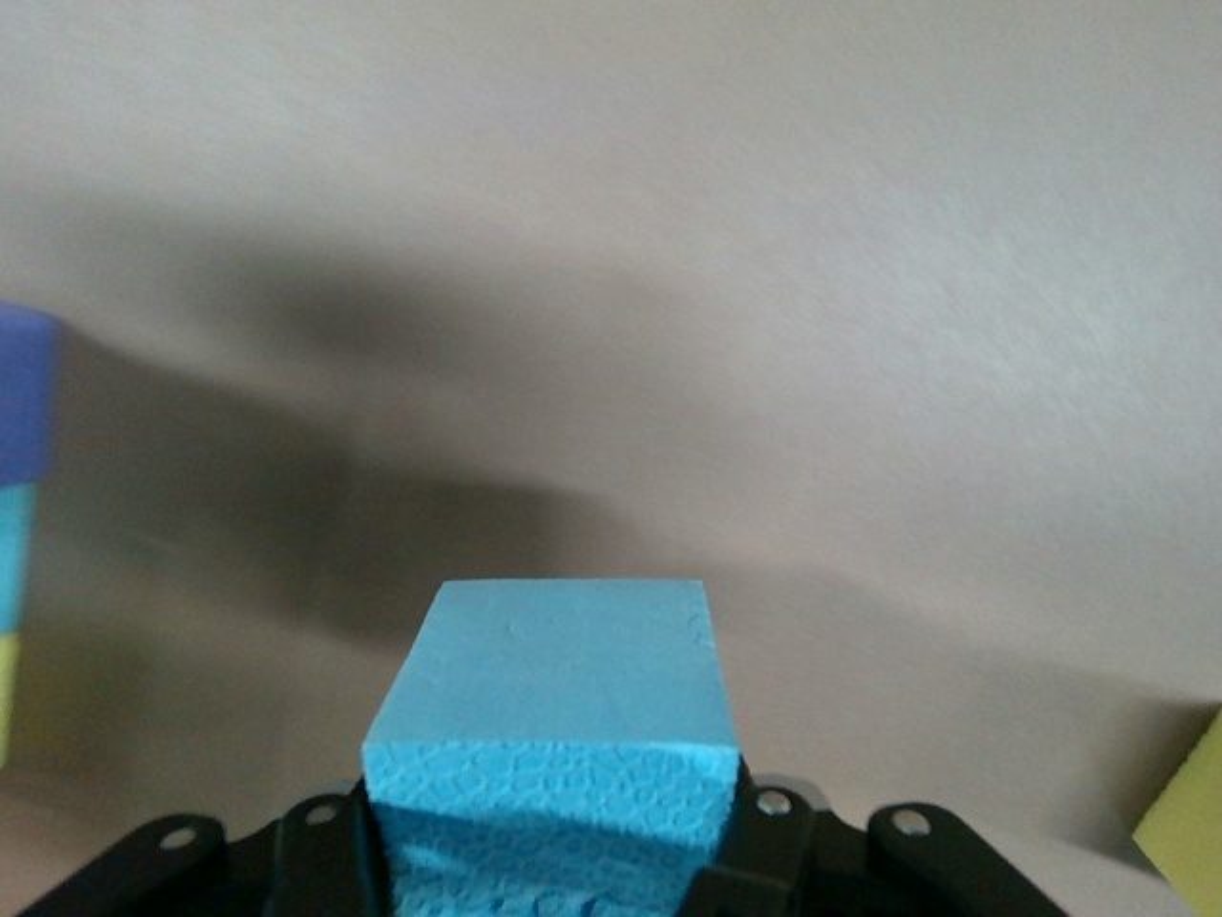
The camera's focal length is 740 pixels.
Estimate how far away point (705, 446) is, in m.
0.24
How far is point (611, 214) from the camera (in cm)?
22.6
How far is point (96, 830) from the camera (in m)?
0.29
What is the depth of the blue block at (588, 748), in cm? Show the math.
Physical size ~ 5.7 cm
Edge pixels: (363, 748), (737, 748)
Size in pixels = 737 - 363 = 374 px
Distance = focal length * physical size / size in pixels = 740 * 5.7 / 374 = 11.3 cm
